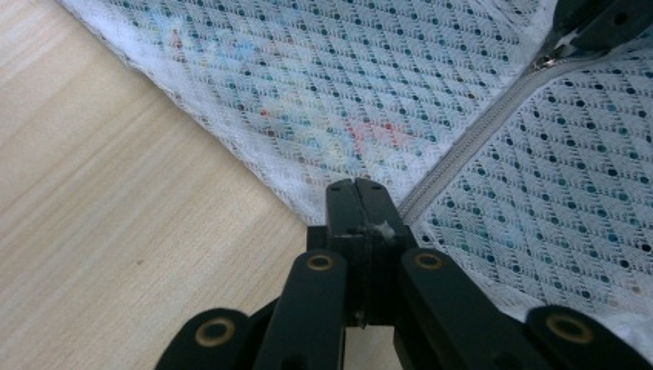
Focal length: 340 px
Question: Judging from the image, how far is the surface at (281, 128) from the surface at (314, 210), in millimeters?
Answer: Somewhere around 30 millimeters.

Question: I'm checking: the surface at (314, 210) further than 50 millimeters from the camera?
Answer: Yep

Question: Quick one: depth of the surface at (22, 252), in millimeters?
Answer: I'd estimate 106 millimeters.

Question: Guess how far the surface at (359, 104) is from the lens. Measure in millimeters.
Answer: Around 121 millimeters.

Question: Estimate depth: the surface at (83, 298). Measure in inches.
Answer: The surface at (83, 298) sits about 4.1 inches away.

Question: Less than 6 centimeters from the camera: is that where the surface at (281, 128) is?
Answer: Nope

